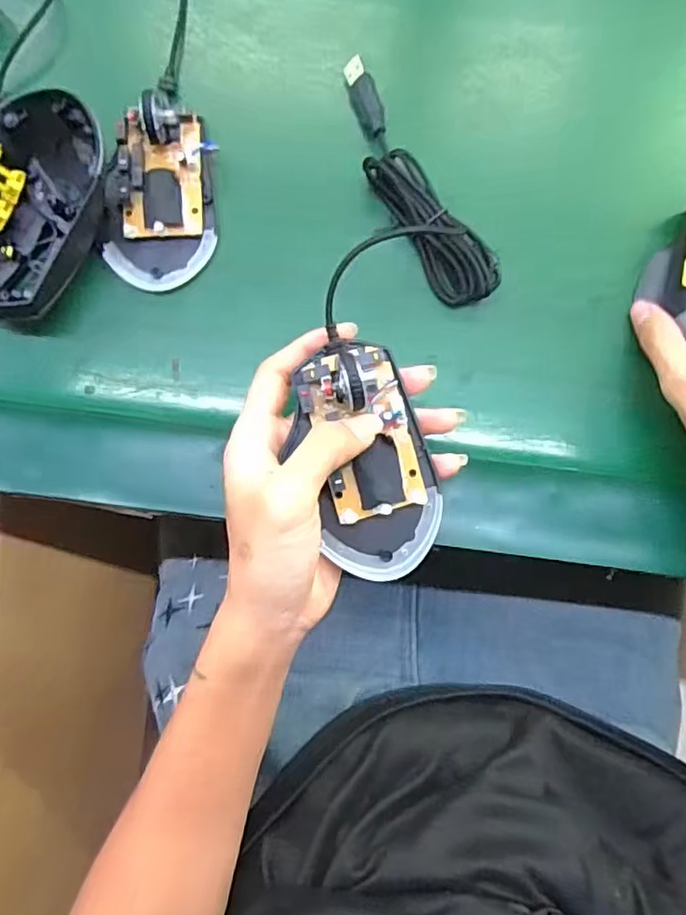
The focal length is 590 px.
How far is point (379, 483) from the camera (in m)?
0.265
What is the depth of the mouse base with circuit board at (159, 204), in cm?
33.1
